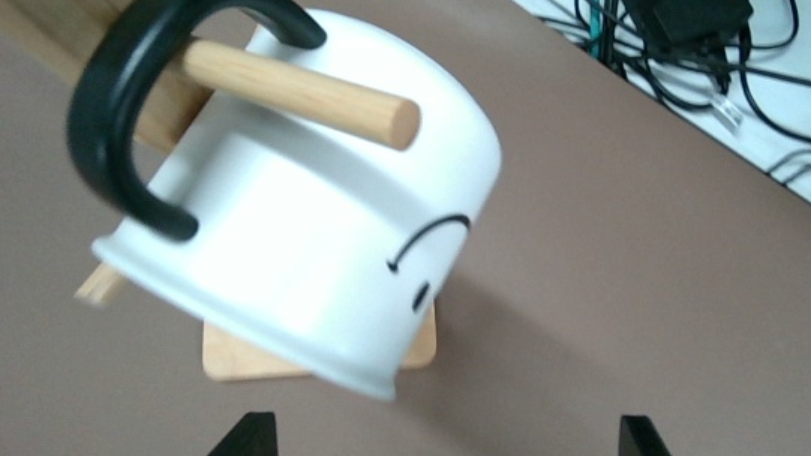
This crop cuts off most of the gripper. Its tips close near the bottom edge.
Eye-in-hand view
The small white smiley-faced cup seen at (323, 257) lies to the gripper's left.
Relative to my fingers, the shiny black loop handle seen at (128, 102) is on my left.
